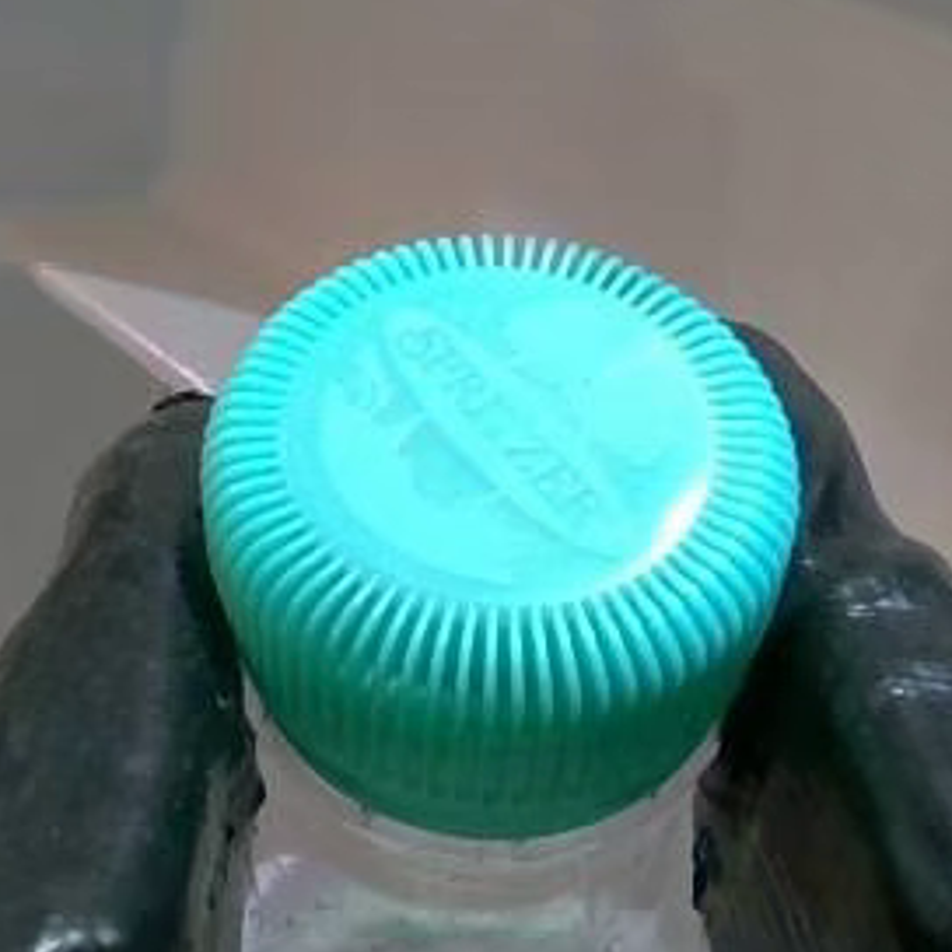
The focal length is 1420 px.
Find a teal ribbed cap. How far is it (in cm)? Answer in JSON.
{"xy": [498, 484], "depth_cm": 7.5}
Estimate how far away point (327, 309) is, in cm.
8.4
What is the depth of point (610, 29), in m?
0.329
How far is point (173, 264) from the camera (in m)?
0.444
